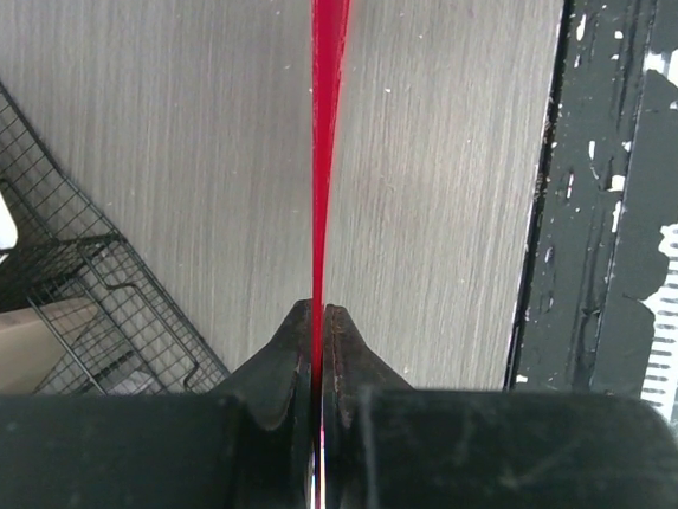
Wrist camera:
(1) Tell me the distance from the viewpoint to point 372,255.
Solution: 439 millimeters.
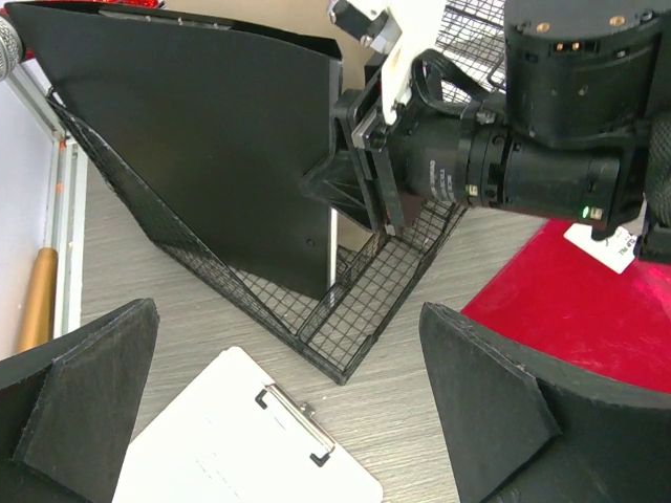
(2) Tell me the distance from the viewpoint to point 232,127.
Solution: 319 millimeters.
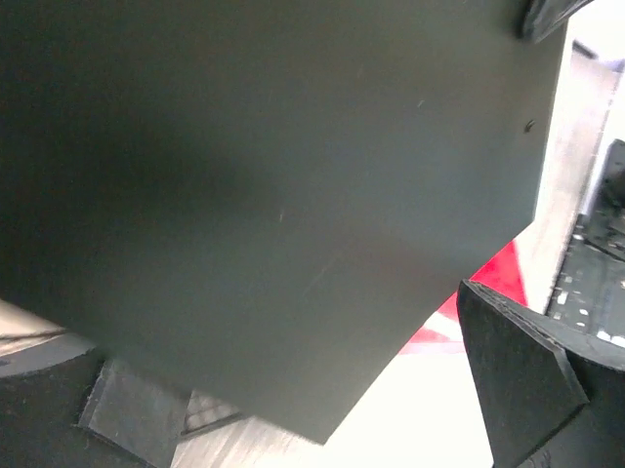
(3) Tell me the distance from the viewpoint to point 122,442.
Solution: 92 millimeters.
